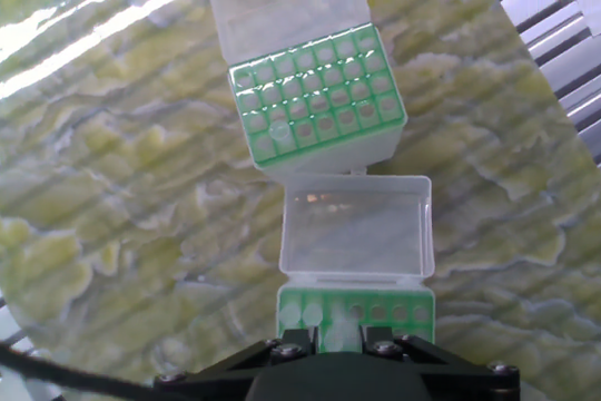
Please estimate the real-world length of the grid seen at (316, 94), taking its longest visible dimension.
122 mm
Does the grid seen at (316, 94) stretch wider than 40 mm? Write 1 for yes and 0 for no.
1
